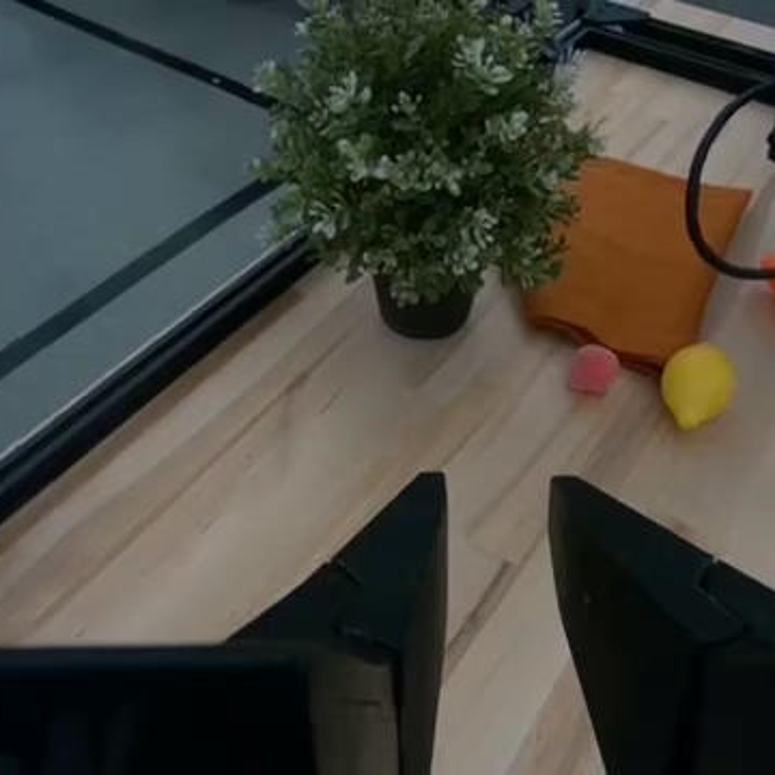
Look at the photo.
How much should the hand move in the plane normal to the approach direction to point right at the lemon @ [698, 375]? Shift 14.7 cm to the right and 7.8 cm down.
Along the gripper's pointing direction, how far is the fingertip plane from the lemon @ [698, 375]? Approx. 30.6 cm.
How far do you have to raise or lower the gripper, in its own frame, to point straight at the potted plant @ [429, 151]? The gripper should go 5.1 cm up.
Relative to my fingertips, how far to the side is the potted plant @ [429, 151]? 1.5 cm to the left.
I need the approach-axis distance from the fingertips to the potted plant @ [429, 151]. 26.1 cm forward.
